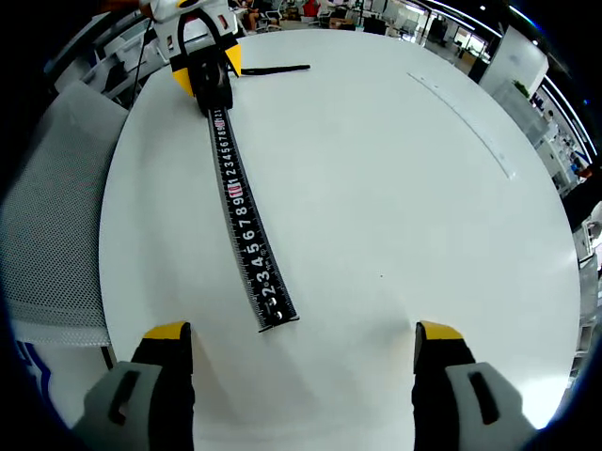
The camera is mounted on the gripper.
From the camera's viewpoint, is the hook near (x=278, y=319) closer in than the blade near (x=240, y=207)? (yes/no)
Yes
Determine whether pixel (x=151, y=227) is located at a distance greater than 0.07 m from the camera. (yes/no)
Yes
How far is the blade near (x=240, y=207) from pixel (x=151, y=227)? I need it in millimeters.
Just about 93 mm.
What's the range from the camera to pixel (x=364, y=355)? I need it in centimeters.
11.4 cm from the camera.
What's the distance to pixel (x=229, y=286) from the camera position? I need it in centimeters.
It's about 12.8 cm away.
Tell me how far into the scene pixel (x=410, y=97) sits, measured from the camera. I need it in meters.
0.230 m or so.
